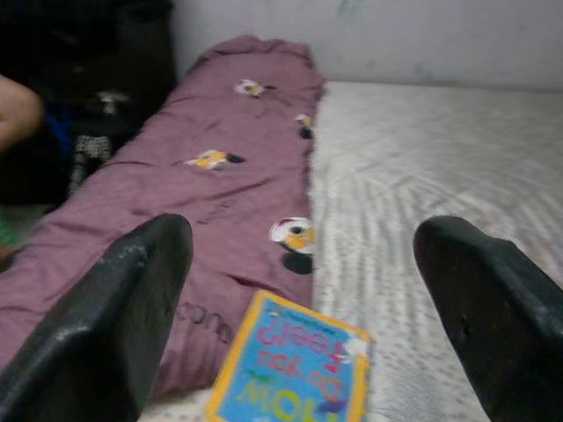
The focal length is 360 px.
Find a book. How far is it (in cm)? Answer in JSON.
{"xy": [296, 368], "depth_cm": 40.6}
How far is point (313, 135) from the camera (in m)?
0.95
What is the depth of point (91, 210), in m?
0.66
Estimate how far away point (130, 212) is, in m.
0.65
